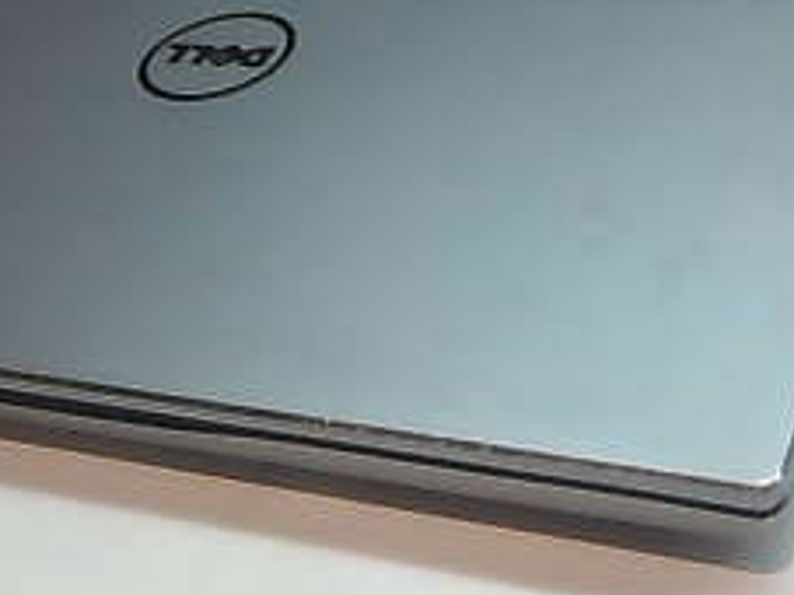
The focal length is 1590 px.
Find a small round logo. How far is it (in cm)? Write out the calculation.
Pixel: (215, 57)
Opposite edges: (140, 82), (293, 31)
Apparent span = √((293 − 140)² + (82 − 31)²) = 161 px
Physical span ≈ 4.0 cm
Depth = focal length × physical span ÷ apparent span = 1590 × 4.0 ÷ 161 = 39.5 cm
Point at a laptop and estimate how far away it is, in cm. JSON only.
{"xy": [442, 180], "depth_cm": 32.9}
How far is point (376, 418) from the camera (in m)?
0.28
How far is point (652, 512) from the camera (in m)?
0.26
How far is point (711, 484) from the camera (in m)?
0.25
